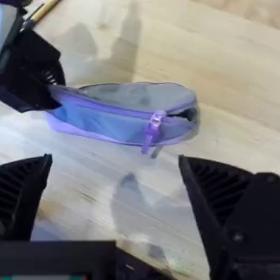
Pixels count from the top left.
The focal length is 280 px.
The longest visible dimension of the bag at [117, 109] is 21 centimeters.
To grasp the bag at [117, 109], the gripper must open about 8 centimeters.
